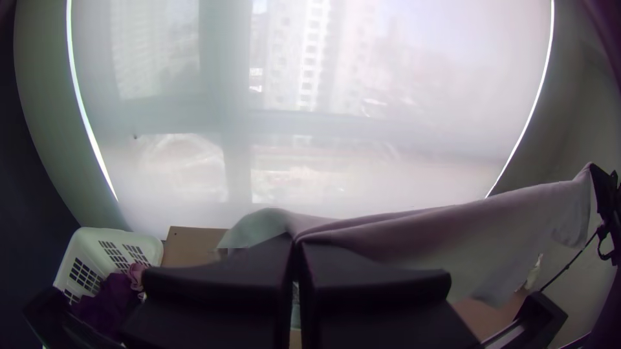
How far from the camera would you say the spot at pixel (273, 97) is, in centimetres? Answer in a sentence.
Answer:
The photo places the spot at pixel (273, 97) at a depth of 56.3 cm.
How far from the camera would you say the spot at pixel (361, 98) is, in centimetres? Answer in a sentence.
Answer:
The photo places the spot at pixel (361, 98) at a depth of 58.0 cm.
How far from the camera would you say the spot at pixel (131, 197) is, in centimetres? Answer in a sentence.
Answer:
The photo places the spot at pixel (131, 197) at a depth of 71.8 cm.
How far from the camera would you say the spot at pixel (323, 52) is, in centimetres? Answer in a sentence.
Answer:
The photo places the spot at pixel (323, 52) at a depth of 49.5 cm.
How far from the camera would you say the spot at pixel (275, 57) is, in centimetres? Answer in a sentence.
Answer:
The photo places the spot at pixel (275, 57) at a depth of 49.7 cm.
